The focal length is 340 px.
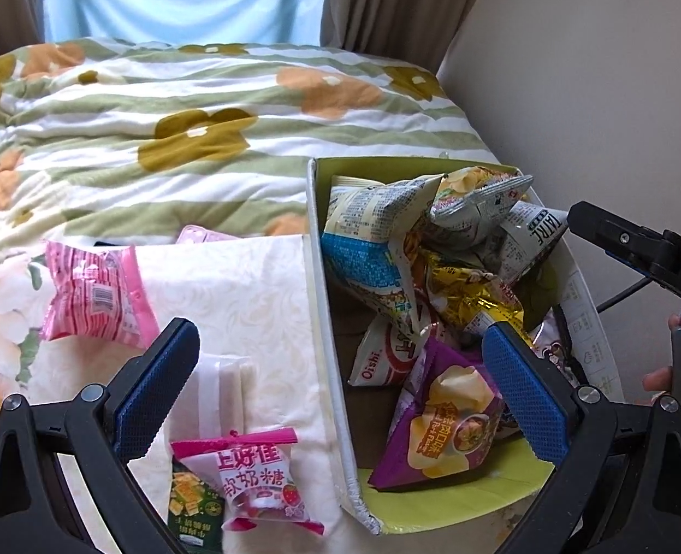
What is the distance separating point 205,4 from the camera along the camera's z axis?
0.898 m

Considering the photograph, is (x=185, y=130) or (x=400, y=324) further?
(x=185, y=130)

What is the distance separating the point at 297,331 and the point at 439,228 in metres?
0.185

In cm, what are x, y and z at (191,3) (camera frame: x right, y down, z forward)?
(-59.0, -102.1, 87.2)

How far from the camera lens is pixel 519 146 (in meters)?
0.927

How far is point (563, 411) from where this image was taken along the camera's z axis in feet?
0.220

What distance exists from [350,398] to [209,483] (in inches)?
6.19

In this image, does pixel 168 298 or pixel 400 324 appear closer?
pixel 400 324

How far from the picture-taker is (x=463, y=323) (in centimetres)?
26.3

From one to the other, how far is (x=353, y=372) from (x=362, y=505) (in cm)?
13.8

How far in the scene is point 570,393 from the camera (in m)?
0.072

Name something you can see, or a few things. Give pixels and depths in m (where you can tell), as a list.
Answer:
- small dark green packet (193, 510)
- wall (616, 29)
- green box (452, 505)
- floral striped quilt (179, 122): 0.716 m
- blue-and-white bag (371, 253): 0.240 m
- pink bag (95, 297): 0.254 m

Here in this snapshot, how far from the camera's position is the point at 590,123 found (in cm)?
62.9

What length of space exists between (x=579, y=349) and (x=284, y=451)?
0.300 metres

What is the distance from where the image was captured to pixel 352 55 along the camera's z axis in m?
1.097

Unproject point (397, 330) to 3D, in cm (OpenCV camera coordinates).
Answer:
(4.8, 4.6, 27.9)

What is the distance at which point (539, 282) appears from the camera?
0.341 metres

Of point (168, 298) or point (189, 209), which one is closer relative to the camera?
point (168, 298)
